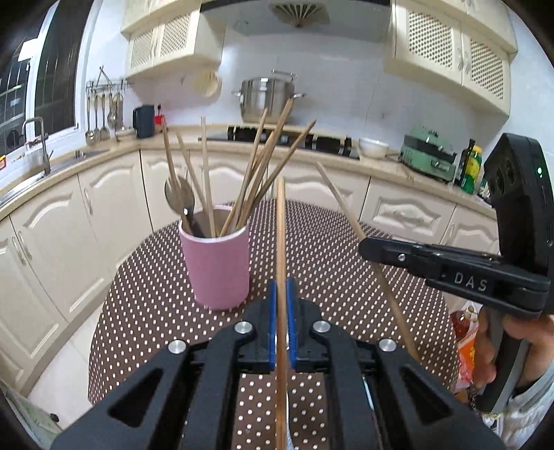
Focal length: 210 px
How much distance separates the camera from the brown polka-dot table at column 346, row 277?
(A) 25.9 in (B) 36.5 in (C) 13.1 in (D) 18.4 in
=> C
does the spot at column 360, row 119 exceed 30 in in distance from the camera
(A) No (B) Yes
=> B
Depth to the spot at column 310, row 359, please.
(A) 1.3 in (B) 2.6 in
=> B
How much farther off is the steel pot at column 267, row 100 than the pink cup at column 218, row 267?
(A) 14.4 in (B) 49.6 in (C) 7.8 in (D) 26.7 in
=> D
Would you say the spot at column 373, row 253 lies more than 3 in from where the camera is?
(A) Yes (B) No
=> A
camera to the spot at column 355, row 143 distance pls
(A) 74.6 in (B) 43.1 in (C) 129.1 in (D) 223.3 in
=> B
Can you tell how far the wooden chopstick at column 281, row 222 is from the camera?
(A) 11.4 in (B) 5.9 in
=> B
